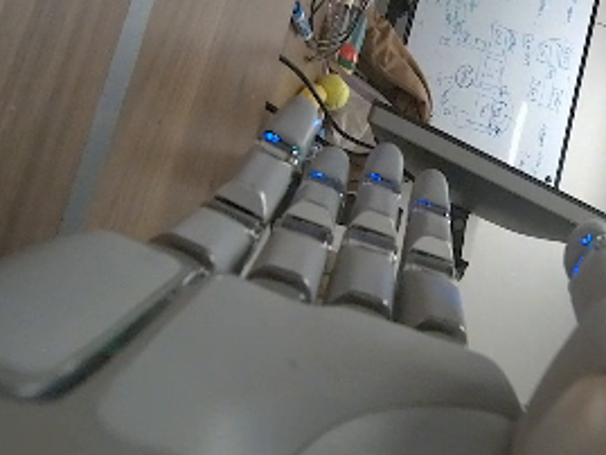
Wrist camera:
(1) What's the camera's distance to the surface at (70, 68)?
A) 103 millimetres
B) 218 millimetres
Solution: B) 218 millimetres
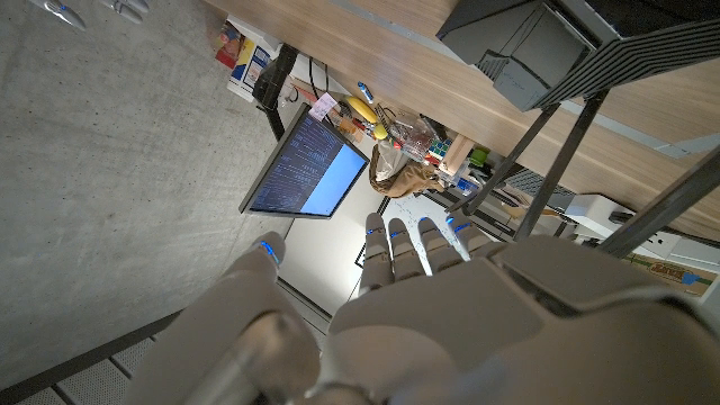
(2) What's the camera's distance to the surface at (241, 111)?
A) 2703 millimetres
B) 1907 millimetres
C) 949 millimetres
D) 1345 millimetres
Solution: D) 1345 millimetres
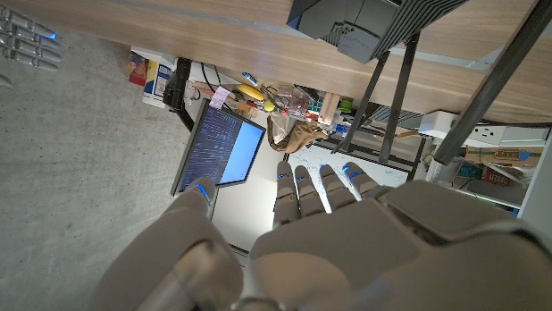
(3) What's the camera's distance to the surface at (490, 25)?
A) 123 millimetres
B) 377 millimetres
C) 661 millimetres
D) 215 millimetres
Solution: D) 215 millimetres
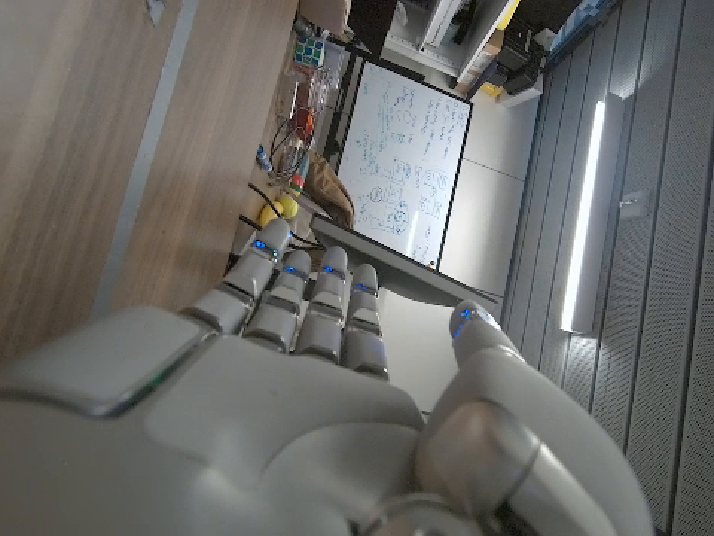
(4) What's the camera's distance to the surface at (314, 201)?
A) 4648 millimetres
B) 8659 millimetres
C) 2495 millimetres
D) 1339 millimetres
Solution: D) 1339 millimetres
